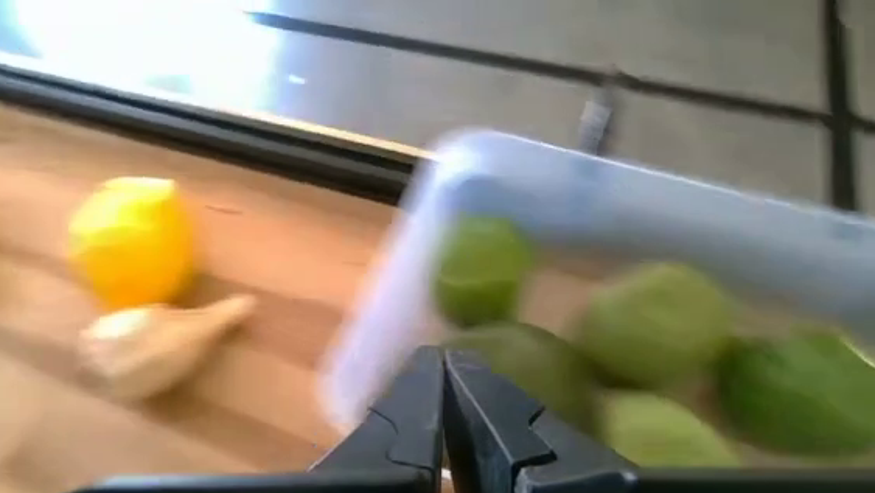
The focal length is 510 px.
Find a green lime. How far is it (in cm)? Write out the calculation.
Location: (487, 251)
Edges: (461, 324), (500, 219)
Size in pixels = √((500 - 461)² + (324 - 219)²) = 112 px
Physical size ≈ 4.5 cm
Depth = focal length × physical size / size in pixels = 510 × 4.5 / 112 = 20.5 cm
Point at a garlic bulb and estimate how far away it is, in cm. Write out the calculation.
Location: (145, 344)
Edges: (163, 305), (178, 382)
Size in pixels = √((178 - 163)² + (382 - 305)²) = 78 px
Physical size ≈ 3.2 cm
Depth = focal length × physical size / size in pixels = 510 × 3.2 / 78 = 20.9 cm
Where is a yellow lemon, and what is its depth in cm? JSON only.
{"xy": [131, 226], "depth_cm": 21.4}
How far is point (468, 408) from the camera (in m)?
0.079
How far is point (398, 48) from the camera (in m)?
1.758
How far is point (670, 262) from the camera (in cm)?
20.9
